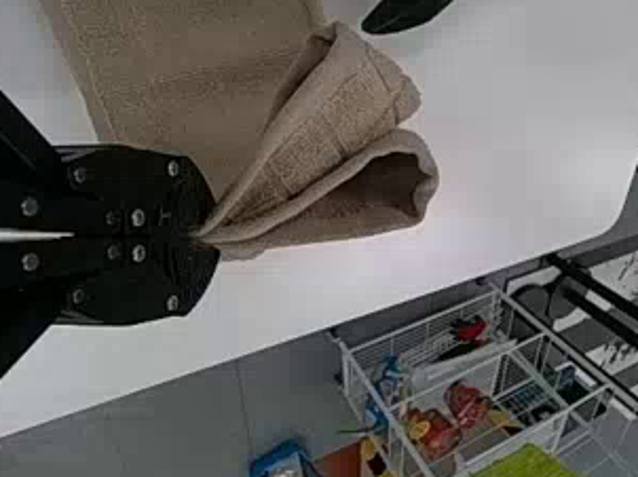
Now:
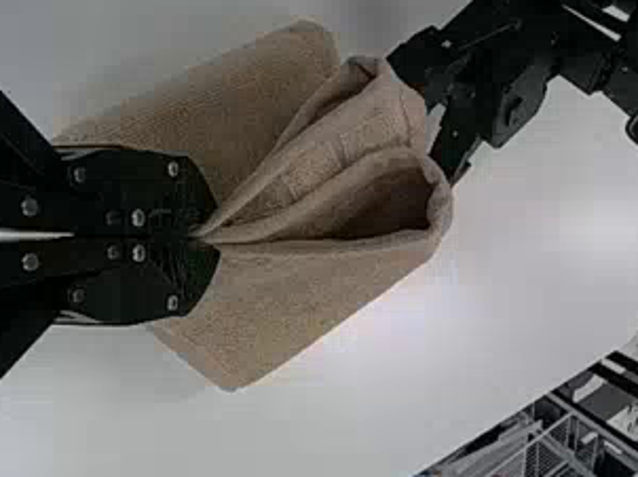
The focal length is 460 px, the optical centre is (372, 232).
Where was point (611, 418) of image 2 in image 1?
[589, 352]
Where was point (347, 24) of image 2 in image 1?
out of view
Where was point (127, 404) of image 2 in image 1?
hidden
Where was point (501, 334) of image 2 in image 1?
[464, 187]
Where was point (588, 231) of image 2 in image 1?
[572, 93]
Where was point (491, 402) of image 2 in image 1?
[446, 259]
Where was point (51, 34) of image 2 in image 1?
out of view
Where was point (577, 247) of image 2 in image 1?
[558, 110]
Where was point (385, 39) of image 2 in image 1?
out of view
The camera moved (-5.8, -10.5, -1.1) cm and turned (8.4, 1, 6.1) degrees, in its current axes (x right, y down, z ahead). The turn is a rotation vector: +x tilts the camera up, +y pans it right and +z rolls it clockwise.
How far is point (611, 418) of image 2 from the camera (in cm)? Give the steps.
Same point in image 1: (589, 352)
Lens distortion: small
Without the rotation = (589, 352) rotated by (-8.4, -1, -6.1) degrees = (605, 401)
Parallax in y = 401 − 418 = -17 px
Pixels from centre = 401 − 232 = 169 px
Depth = (focal length × move down − pixels from centre × move ahead) ÷ parallax = (460 × (-10.5) − 169 × (-1.1)) ÷ (-17) = (-4830 − (-185.9)) ÷ (-17) = -4644.1 ÷ (-17) = 273.2 cm
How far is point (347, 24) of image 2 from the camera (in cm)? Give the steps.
Same point in image 1: out of view, so can't triangulate
Depth ≈ 33.1 cm
